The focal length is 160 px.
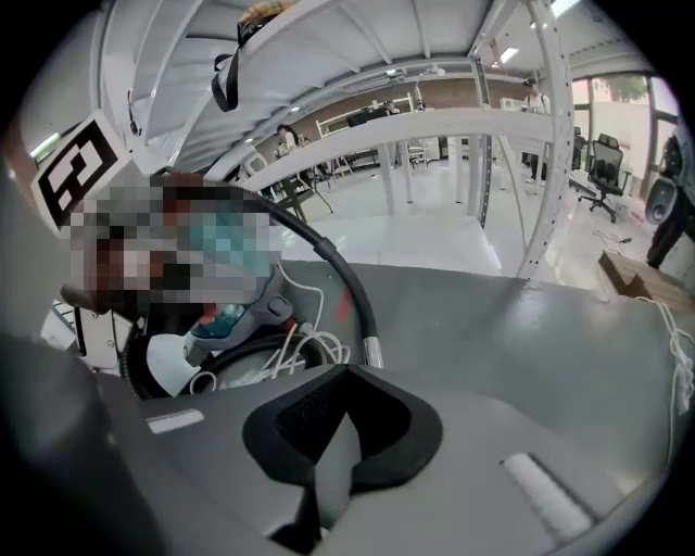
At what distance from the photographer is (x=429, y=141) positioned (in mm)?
3250

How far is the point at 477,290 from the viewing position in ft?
1.06

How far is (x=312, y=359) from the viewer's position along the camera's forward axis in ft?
0.74

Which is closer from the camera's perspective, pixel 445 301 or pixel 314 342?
pixel 314 342

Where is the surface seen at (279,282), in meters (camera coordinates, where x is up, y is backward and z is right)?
(-0.005, -0.429, -0.186)

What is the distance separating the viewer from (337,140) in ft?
1.01

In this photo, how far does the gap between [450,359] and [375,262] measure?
0.48 metres

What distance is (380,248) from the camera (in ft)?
2.43

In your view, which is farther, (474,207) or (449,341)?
(474,207)

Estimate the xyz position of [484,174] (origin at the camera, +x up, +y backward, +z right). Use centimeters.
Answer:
(51.9, -57.1, 66.7)

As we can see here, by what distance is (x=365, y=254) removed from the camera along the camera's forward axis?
732 mm

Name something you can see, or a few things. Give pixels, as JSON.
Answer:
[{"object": "pale rectangular strip", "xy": [548, 489]}]

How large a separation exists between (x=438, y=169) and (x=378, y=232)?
3.16 metres

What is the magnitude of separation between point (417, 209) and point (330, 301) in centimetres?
141.9

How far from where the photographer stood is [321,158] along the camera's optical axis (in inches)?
13.75

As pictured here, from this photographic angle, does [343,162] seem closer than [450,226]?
No

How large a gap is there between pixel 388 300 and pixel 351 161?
5349mm

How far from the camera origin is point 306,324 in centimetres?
35.8
